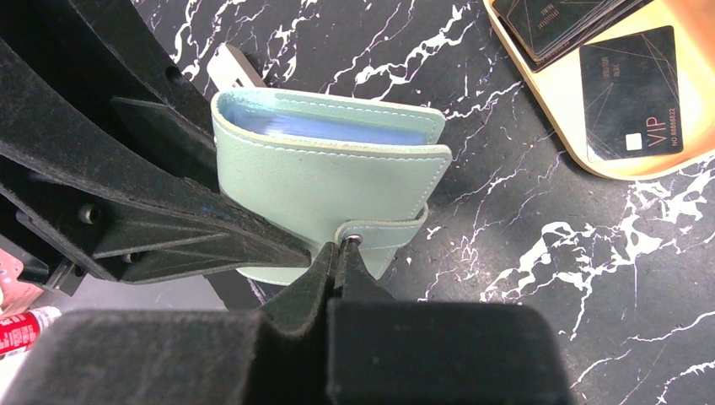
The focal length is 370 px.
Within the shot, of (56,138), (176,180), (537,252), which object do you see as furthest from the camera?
(537,252)

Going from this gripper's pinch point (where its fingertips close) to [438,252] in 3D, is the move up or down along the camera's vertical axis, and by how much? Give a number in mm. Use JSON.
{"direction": "down", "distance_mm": 23}

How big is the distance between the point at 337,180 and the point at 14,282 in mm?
708

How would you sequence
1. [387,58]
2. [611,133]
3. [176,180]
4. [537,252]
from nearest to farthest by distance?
1. [176,180]
2. [611,133]
3. [537,252]
4. [387,58]

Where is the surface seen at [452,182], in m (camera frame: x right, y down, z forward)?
(0.081, -0.020, 0.315)

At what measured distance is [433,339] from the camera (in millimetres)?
31

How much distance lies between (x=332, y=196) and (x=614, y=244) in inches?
9.58

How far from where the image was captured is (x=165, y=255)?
6.04 inches

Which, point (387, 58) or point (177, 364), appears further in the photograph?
point (387, 58)

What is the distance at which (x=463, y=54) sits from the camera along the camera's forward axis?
12.06 inches

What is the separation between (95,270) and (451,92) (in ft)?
0.913

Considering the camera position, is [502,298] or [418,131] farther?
[502,298]

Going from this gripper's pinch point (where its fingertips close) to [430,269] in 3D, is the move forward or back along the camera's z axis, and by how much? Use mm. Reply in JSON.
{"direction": "forward", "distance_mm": 178}

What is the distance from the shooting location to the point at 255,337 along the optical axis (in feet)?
0.118

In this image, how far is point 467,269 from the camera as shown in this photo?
0.313 m

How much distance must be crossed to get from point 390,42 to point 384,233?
9.92 inches

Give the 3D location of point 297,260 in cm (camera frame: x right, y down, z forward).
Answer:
(-2.5, 2.2, 15.0)

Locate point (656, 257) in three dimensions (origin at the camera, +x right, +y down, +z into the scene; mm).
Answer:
(209, 36, 254)

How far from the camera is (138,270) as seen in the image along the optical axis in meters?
0.150

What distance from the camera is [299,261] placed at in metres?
0.151

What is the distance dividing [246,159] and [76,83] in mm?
62

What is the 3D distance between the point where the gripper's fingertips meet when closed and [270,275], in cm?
4.6

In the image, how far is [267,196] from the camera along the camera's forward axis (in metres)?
0.124

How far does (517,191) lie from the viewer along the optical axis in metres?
0.292

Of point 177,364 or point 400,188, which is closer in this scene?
point 177,364

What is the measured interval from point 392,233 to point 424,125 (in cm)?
4.4

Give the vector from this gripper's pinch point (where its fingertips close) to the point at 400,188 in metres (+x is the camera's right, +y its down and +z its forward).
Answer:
(0.022, -0.023, -0.027)
